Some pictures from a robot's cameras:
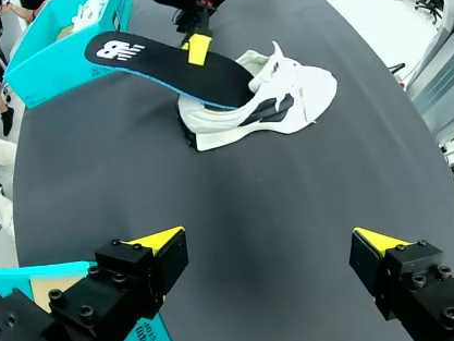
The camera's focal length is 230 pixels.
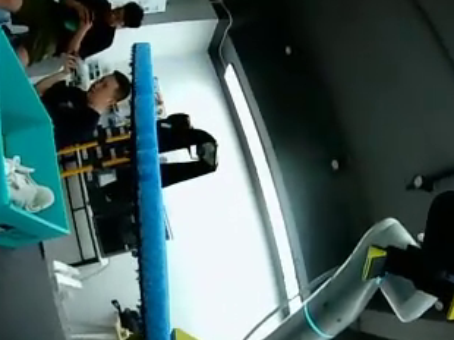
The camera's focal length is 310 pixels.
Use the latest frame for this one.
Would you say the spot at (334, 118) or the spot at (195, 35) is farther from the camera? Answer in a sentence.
The spot at (195, 35) lies farther out.
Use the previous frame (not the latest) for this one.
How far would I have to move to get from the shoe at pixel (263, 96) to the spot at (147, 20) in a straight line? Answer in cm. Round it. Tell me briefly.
About 47 cm.
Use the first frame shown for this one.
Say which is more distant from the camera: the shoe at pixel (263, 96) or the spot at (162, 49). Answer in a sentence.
The shoe at pixel (263, 96) is further away.
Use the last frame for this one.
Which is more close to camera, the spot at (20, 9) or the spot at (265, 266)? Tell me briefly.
The spot at (20, 9).
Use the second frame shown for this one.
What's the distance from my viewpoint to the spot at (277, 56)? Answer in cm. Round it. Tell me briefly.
Depth: 379 cm.
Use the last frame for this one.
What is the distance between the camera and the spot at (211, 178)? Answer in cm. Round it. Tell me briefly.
Estimated at 348 cm.
